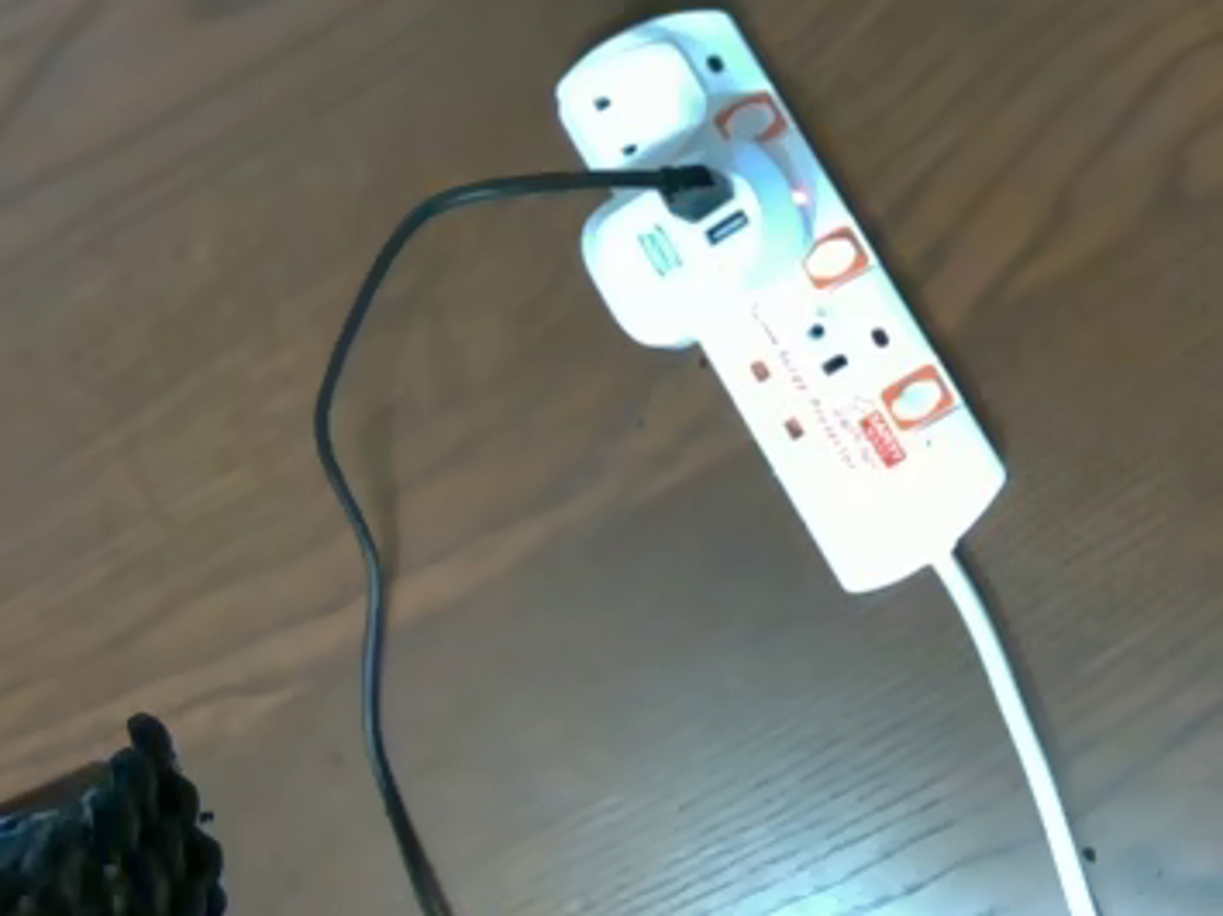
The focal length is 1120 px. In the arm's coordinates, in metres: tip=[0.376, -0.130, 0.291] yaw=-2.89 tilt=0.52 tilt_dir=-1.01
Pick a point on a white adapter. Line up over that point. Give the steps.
White adapter: pixel (738, 273)
Going straight down, the gripper lands at: (873, 570)
Gap right in the image ~ -0.038 m
Gap up in the image ~ 0.091 m
Image right, in the arm's axes = (cos(yaw), sin(yaw)) = (cos(-2.89), sin(-2.89)) = (-0.969, -0.249)
Image up, in the arm's axes = (-sin(yaw), cos(yaw)) = (0.249, -0.969)
Move = gap right * image right + gap up * image up = -0.038 * (-0.969, -0.249) + 0.091 * (0.249, -0.969) = (0.059, -0.079) m
New position = tip + move = (0.376, -0.130) + (0.059, -0.079) = (0.435, -0.209) m
Distance to move = sqrt(0.059**2 + (-0.079)**2) = 0.099 m
Already lined up (within 0.02 m)? 0.099 >= 0.02, so no
